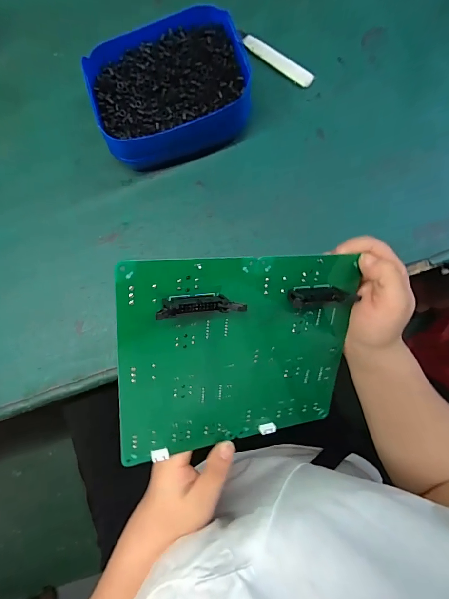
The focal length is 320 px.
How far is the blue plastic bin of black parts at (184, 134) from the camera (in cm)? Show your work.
Edge pixels: (94, 116), (248, 57)
Real size ~ 21.9 cm
Size in pixels = sqrt((248 - 94)**2 + (116 - 57)**2) = 165 px
Depth = focal length * real size / size in pixels = 320 * 21.9 / 165 = 42.5 cm
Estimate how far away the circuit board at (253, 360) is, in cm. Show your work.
Edge pixels: (115, 281), (360, 281)
Real size ~ 19.3 cm
Size in pixels = 360 - 115 = 245 px
Depth = focal length * real size / size in pixels = 320 * 19.3 / 245 = 25.2 cm
